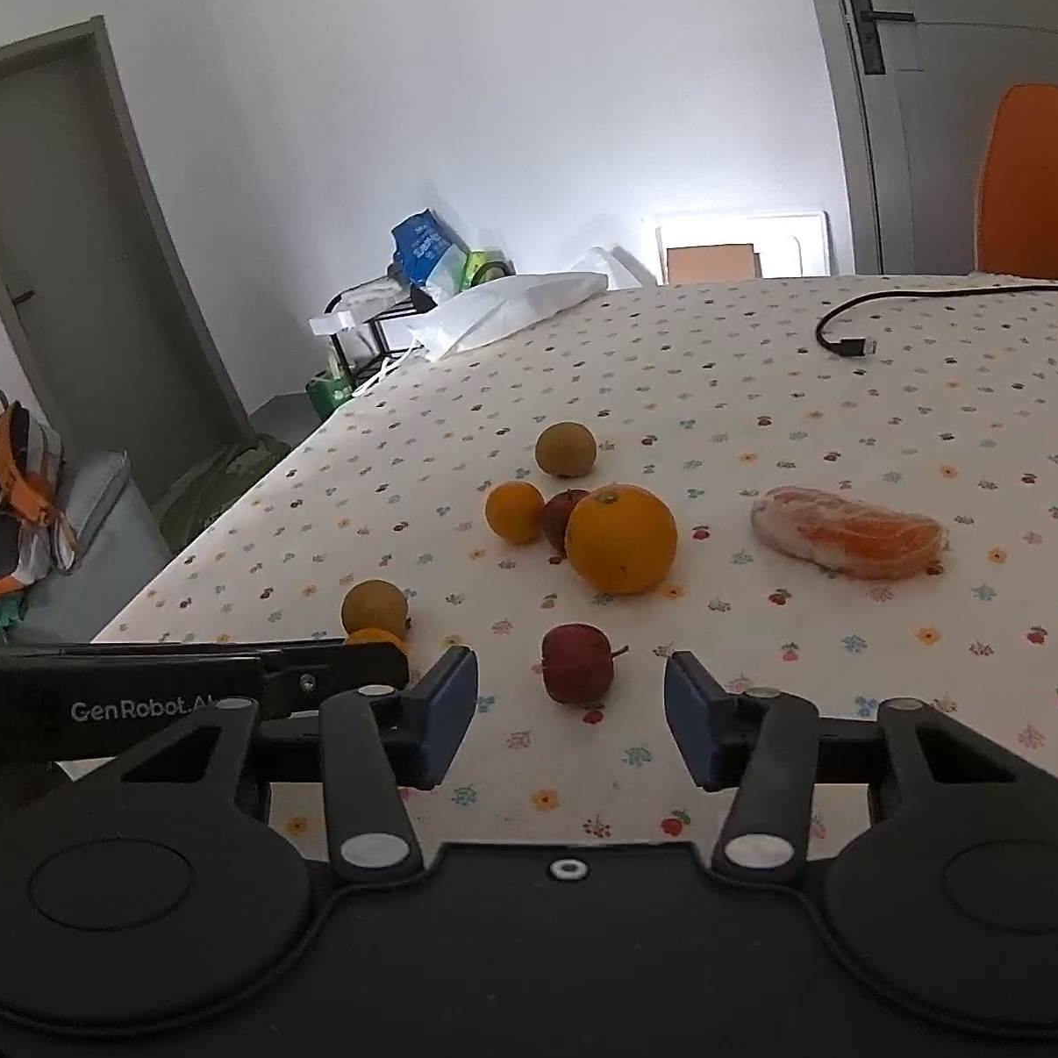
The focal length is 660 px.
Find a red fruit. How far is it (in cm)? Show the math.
Pixel: (575, 661)
Opposite edges: (561, 703), (591, 626)
Apparent span = √((591 − 561)² + (703 − 626)²) = 83 px
True span ≈ 2.6 cm
Depth = focal length × true span ÷ apparent span = 660 × 2.6 ÷ 83 = 20.7 cm
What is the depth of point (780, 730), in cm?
8.3
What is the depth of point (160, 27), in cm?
168.4
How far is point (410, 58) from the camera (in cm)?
158.1
